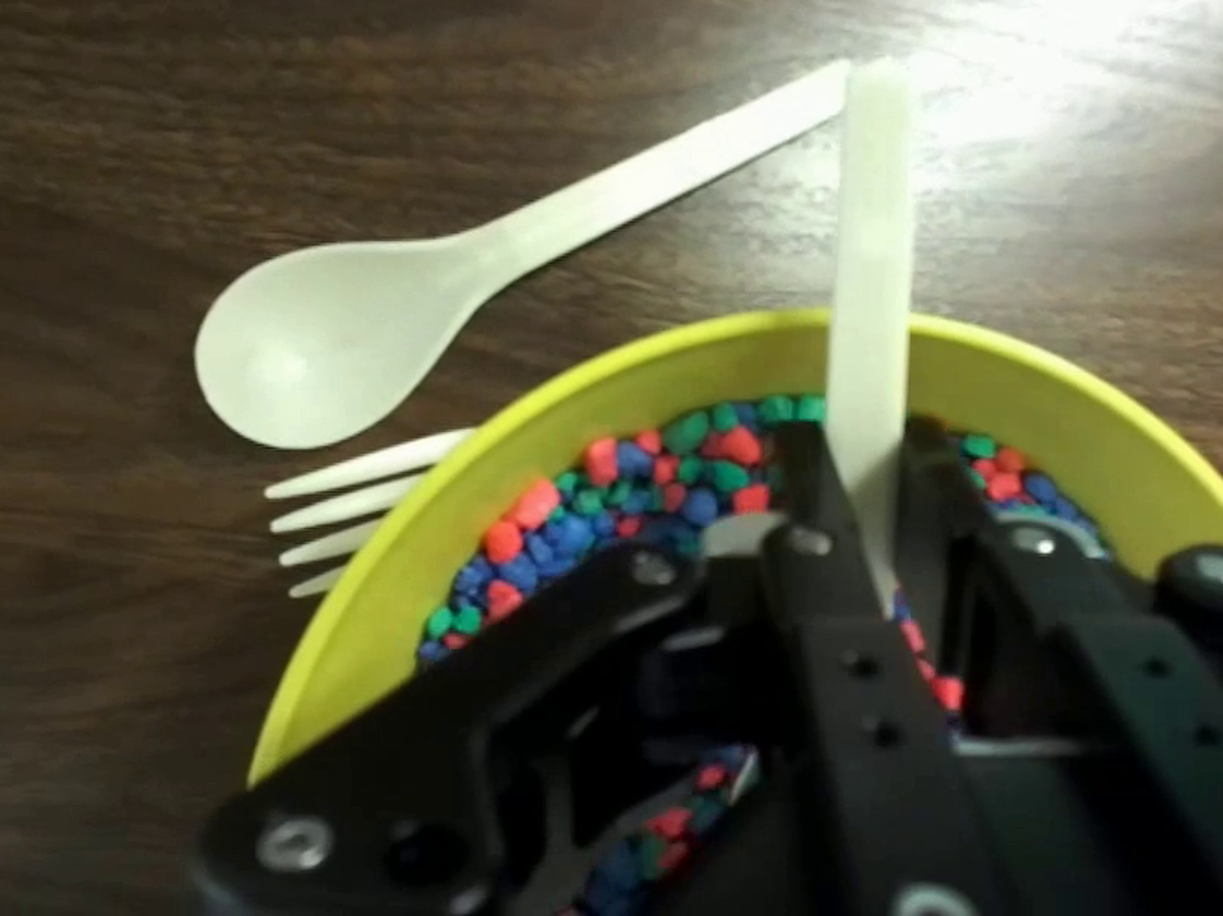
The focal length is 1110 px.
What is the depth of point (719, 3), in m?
0.237
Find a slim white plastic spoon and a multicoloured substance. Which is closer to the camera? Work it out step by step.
Slim white plastic spoon: pixel (876, 147), depth: about 15.9 cm
Multicoloured substance: pixel (660, 481), depth: about 19.2 cm
Compare the depths: 15.9 < 19.2
Closer: slim white plastic spoon
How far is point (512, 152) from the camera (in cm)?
22.9
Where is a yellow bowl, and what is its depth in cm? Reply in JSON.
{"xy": [990, 382], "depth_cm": 18.6}
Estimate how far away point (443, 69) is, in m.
0.228
